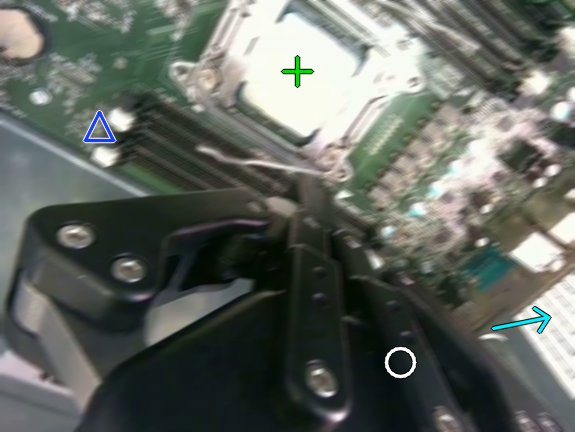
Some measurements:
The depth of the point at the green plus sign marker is 0.169 m.
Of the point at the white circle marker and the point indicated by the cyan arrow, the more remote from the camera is the point indicated by the cyan arrow.
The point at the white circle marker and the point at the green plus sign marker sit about 0.134 m from each other.
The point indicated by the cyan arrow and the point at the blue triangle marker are 0.249 m apart.
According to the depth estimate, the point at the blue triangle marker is 0.188 m from the camera.
